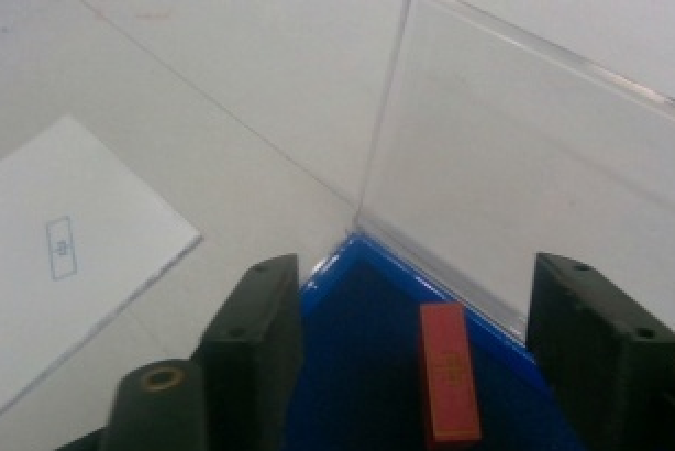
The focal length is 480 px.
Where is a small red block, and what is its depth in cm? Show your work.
Location: (449, 372)
Endpoints: (446, 301), (454, 449)
Span in the image = sqrt((454 - 446)**2 + (449 - 301)**2) = 148 px
Actual span ~ 3.9 cm
Distance from the camera = focal length * actual span / span in the image = 480 * 3.9 / 148 = 12.6 cm
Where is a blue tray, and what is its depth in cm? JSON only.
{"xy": [348, 430], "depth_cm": 14.5}
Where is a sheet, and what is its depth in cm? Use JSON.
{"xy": [29, 298], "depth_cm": 18.9}
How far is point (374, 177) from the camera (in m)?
0.206
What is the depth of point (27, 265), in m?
0.196
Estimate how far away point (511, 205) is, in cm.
19.6
